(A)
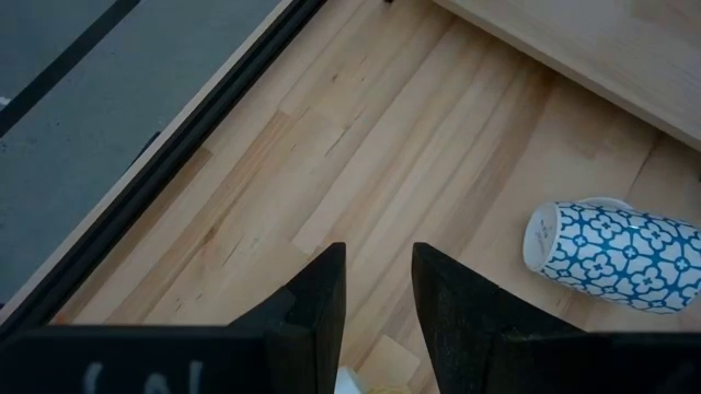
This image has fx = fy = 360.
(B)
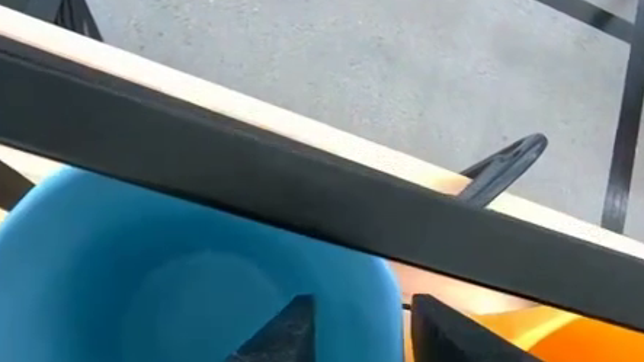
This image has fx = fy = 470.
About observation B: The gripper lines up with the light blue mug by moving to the left.
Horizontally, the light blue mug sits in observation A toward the right.
